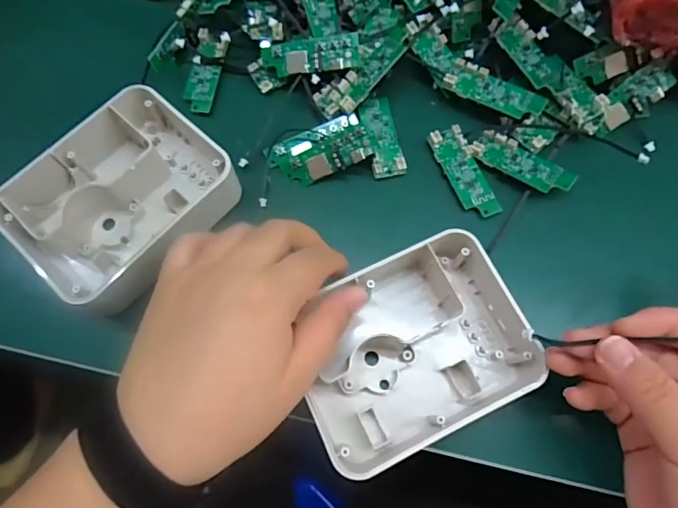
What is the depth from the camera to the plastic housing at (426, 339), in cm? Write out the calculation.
Opposite edges: (308, 406), (512, 296)
Real size parallel to the image plane ≈ 13.6 cm
Size in pixels = √((512 − 308)² + (406 − 296)²) = 232 px
Focal length ≈ 470 px
Distance from the camera = focal length × real size / size in pixels = 470 × 13.6 / 232 = 27.6 cm
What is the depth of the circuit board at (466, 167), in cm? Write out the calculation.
Opposite edges: (441, 130), (486, 218)
Real size parallel to the image plane ≈ 6.8 cm
Size in pixels = √((486 − 441)² + (218 − 130)²) = 99 px
Distance from the camera = focal length × real size / size in pixels = 470 × 6.8 / 99 = 32.3 cm
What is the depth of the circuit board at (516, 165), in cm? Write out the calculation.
Opposite edges: (474, 140), (571, 188)
Real size parallel to the image plane ≈ 7.4 cm
Size in pixels = √((571 − 474)² + (188 − 140)²) = 108 px
Distance from the camera = focal length × real size / size in pixels = 470 × 7.4 / 108 = 32.2 cm
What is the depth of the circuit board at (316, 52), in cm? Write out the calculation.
Opposite edges: (262, 63), (359, 48)
Real size parallel to the image plane ≈ 7.0 cm
Size in pixels = √((359 − 262)² + (63 − 48)²) = 98 px
Distance from the camera = focal length × real size / size in pixels = 470 × 7.0 / 98 = 33.6 cm
